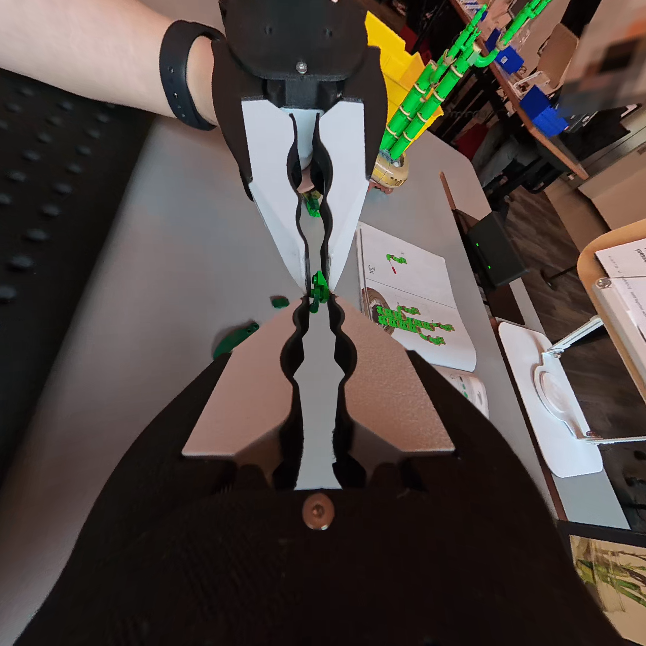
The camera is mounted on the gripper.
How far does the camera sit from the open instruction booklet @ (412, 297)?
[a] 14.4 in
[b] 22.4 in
[a] 14.4 in
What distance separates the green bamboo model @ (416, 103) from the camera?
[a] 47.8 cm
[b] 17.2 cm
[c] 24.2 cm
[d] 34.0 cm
[d] 34.0 cm
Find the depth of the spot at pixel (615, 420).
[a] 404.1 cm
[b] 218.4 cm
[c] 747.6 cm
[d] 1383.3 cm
[b] 218.4 cm
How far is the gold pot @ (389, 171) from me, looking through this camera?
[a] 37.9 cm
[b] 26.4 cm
[a] 37.9 cm
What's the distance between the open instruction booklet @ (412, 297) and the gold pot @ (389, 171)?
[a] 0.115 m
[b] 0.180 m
[b] 0.180 m
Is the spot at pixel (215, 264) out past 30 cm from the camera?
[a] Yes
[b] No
[b] No
